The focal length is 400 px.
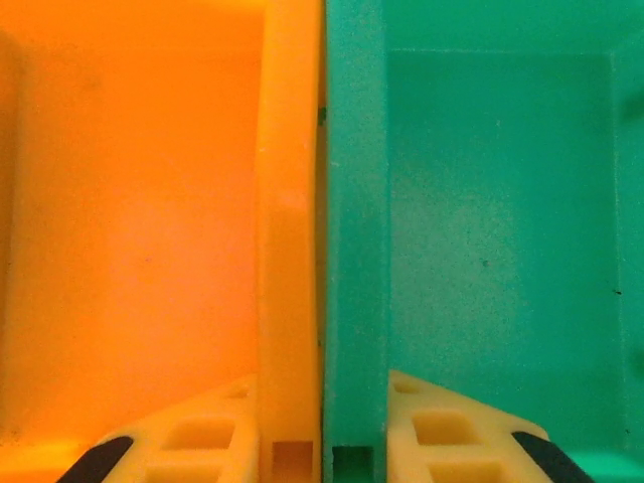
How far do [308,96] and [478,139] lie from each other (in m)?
0.098

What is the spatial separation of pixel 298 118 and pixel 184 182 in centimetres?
8.7

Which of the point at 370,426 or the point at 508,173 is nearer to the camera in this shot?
the point at 370,426

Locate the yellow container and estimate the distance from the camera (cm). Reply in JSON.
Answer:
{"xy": [287, 252], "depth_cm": 6.5}

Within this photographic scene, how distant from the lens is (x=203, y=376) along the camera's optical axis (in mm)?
137

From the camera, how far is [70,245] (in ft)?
0.457

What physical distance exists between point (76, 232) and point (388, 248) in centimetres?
12.3

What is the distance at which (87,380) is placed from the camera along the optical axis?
5.37 inches

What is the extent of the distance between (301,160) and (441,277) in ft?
0.300

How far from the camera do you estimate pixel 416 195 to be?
0.142 m

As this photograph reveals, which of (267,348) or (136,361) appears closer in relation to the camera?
(267,348)

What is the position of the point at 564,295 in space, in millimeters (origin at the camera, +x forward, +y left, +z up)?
(140, -89, -19)

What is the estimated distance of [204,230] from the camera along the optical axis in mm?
140

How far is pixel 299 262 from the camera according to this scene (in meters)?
0.065

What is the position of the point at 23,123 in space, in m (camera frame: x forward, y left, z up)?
(0.141, 0.106, 0.043)

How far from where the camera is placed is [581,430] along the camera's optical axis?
13.8cm

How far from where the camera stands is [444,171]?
0.467ft
